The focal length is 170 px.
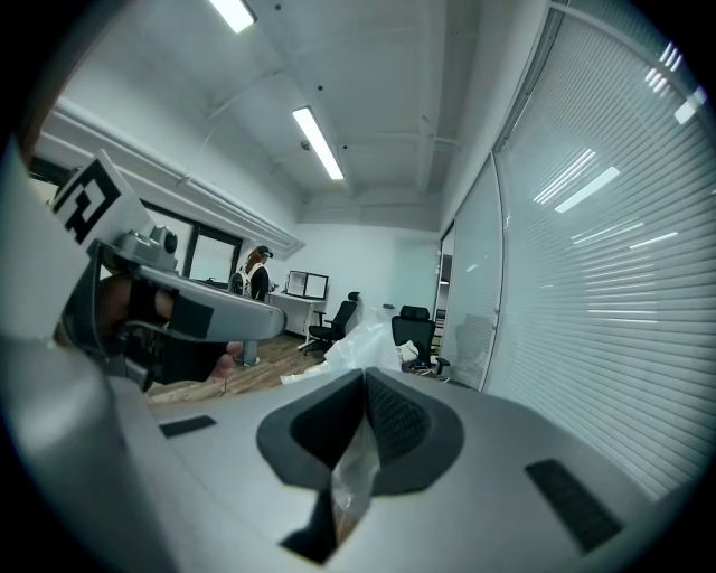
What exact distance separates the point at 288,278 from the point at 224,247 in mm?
1346

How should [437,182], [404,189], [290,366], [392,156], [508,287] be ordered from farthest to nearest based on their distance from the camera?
1. [404,189]
2. [437,182]
3. [392,156]
4. [290,366]
5. [508,287]

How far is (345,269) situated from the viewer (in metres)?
3.357

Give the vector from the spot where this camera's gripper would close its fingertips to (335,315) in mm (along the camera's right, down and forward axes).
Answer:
(-542, 553, 3187)

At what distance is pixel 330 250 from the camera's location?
349.8 cm

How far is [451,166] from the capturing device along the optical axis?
223.5 cm

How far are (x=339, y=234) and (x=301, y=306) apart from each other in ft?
5.666

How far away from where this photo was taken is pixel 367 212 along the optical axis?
134.36 inches

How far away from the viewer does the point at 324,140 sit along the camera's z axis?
5.766 ft

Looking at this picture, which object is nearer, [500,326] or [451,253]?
[500,326]

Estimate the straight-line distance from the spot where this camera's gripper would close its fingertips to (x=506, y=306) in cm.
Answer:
106.9

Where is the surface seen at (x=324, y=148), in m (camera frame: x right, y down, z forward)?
(-0.509, -1.842, 1.883)

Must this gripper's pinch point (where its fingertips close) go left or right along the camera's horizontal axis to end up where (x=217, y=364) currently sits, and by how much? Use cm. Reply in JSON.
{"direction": "left", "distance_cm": 11.9}

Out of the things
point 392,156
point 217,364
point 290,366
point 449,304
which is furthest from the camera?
point 392,156

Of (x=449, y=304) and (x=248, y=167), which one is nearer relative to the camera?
(x=449, y=304)

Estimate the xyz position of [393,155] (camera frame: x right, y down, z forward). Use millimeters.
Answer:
(532, -2261, 2490)

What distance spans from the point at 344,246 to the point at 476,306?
2.757 meters

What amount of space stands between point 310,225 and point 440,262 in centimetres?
292.8

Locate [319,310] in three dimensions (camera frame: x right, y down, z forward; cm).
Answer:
(-89.0, 53.4, 338.2)

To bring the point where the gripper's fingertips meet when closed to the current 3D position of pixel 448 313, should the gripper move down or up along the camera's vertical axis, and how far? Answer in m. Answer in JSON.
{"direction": "down", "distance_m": 0.298}

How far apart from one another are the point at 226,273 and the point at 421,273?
3641 millimetres

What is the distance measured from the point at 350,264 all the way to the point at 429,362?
7.472ft

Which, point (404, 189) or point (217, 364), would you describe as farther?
point (404, 189)

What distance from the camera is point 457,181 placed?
6.444 feet

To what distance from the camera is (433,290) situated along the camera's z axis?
2915 millimetres

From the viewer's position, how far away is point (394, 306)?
3.043m

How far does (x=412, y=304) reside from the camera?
2.971 metres
